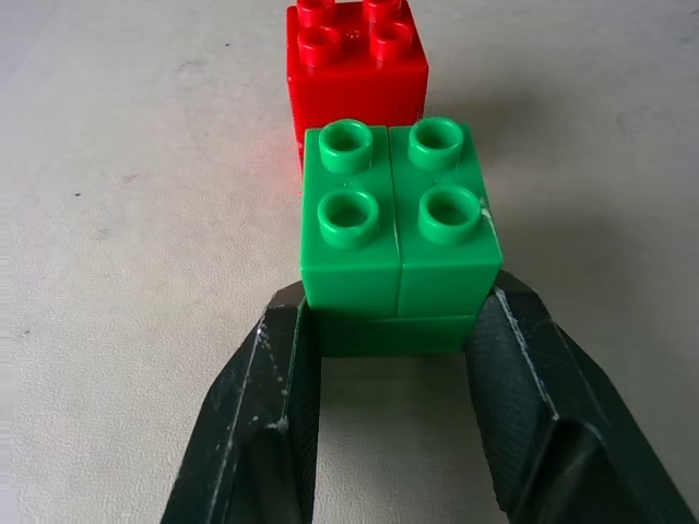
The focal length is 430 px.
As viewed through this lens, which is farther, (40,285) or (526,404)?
(40,285)

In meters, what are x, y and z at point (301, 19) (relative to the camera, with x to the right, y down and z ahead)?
(-0.011, -0.058, 0.101)

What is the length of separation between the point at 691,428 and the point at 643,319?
0.079 ft

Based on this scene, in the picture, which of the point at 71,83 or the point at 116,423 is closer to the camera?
the point at 116,423

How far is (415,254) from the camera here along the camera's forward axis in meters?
0.07

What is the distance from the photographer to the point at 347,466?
3.22 inches

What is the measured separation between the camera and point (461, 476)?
3.12 inches

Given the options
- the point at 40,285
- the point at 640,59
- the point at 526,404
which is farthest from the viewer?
the point at 640,59

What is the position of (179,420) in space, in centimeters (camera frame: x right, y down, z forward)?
(-3.6, 3.3, 9.0)

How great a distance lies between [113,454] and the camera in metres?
0.09

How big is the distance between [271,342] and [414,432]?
34mm

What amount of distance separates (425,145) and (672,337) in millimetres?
68

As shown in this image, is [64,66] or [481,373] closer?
[481,373]

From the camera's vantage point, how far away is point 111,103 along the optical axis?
15.1 cm

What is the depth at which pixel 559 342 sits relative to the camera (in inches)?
2.61

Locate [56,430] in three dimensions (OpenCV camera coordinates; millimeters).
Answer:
(-62, 36, 91)

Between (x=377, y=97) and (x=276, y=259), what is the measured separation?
0.05 metres

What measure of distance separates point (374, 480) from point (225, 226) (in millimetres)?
75

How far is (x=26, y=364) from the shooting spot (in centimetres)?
9.9

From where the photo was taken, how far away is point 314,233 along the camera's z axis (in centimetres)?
7.7

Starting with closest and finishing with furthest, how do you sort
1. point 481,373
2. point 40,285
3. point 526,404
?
point 526,404 → point 481,373 → point 40,285

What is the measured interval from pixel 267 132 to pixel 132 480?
103 millimetres

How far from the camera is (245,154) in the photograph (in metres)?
0.13
